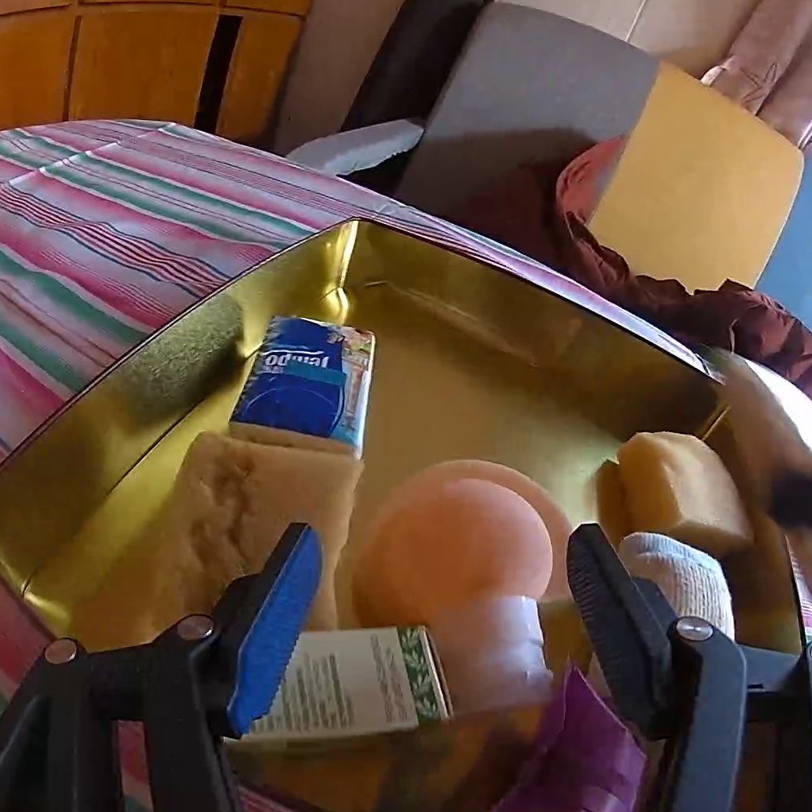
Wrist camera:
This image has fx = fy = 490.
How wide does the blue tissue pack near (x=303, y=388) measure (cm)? 5.1 cm
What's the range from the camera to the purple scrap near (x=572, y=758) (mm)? 102 mm
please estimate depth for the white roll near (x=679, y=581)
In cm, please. 15.6 cm
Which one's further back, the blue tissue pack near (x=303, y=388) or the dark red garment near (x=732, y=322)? the dark red garment
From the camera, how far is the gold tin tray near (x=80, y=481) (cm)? 13.3 cm
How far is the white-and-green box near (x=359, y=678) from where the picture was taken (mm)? 112 mm
